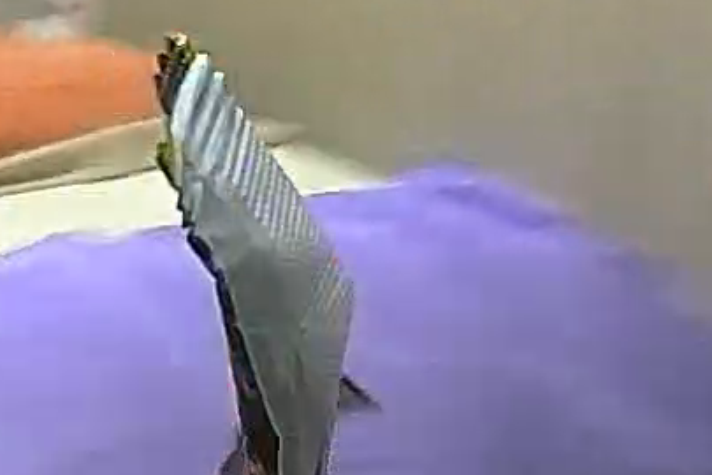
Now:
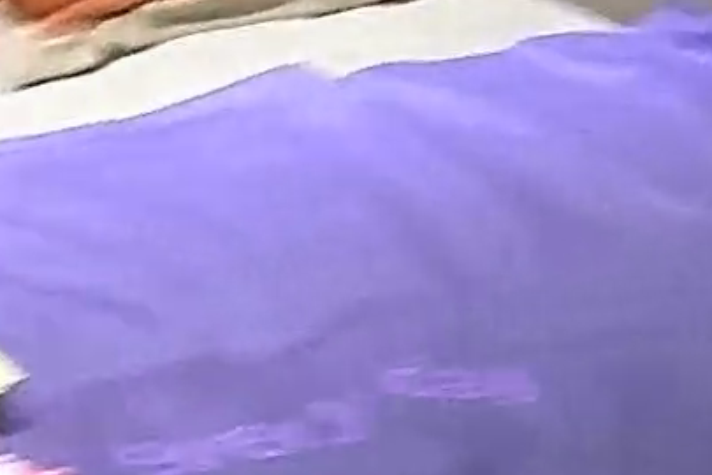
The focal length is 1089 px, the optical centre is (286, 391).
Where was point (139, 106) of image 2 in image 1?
out of view
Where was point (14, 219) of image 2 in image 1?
out of view
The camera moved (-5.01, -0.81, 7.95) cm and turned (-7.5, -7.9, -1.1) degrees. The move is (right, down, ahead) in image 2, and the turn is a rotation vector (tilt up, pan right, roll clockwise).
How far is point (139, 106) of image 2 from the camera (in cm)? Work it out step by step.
In image 1: out of view, so can't triangulate
Depth by eye: about 72.6 cm
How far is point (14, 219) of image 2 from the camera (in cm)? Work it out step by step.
In image 1: out of view, so can't triangulate
Depth by eye: about 55.7 cm
